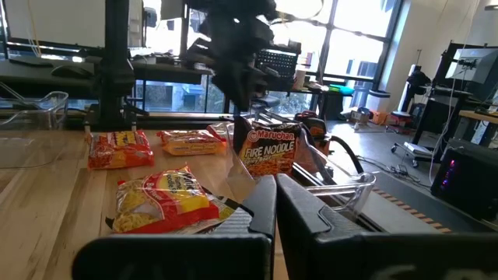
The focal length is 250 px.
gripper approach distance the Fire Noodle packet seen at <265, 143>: 36.1 cm
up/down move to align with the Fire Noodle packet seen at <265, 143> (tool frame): down by 12.1 cm
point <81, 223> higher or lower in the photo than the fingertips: lower
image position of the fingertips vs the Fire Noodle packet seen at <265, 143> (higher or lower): lower
